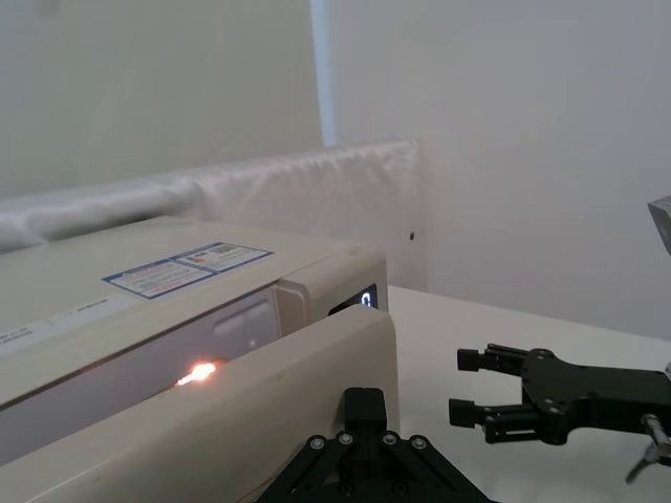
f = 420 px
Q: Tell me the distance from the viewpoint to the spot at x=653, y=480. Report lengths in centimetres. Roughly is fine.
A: around 38 cm
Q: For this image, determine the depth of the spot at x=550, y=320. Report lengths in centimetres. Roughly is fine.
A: around 67 cm
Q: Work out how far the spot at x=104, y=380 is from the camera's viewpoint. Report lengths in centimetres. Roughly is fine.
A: around 17 cm
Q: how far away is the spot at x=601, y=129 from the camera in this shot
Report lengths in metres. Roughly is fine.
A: around 0.69 m
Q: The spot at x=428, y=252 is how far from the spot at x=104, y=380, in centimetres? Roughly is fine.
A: around 82 cm
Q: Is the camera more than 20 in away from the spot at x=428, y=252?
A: yes
